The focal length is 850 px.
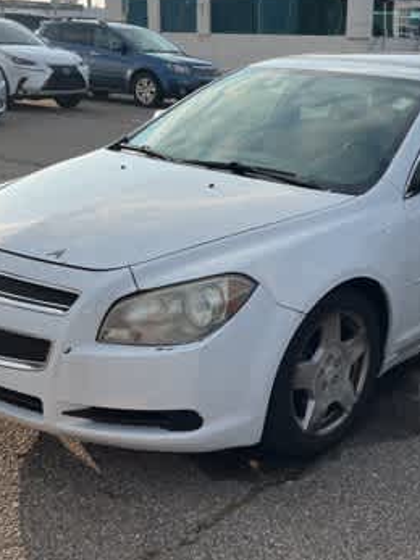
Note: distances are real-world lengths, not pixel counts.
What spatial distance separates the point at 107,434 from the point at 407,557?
1.14 m

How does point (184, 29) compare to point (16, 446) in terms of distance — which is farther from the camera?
point (184, 29)

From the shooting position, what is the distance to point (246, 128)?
432cm

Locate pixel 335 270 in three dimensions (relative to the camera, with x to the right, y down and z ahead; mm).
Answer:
(493, -38, 3306)

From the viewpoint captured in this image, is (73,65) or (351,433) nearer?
(351,433)

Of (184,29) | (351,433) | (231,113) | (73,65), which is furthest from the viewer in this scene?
(184,29)

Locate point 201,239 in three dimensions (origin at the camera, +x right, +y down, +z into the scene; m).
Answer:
(-0.03, -0.15, 3.17)

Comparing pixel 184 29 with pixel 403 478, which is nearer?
pixel 403 478

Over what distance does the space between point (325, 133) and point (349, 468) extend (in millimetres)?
1609

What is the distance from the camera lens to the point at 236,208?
11.3 feet

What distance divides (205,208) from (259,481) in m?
1.12

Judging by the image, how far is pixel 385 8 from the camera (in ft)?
108

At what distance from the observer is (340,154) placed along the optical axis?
3895 mm

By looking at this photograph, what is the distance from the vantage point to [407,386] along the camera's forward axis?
13.9 feet

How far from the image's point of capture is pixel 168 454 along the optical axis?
349cm

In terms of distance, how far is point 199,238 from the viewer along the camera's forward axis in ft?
10.4

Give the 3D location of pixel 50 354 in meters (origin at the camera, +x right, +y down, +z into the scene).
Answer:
(-0.55, 0.26, 2.99)

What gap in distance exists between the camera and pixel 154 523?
10.0 feet

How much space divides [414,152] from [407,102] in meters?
0.37

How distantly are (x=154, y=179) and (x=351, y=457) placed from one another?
1.51m

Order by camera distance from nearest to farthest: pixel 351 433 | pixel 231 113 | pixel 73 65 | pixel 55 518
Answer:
pixel 55 518, pixel 351 433, pixel 231 113, pixel 73 65

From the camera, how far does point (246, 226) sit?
10.7 feet

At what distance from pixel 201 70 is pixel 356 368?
15.4 metres
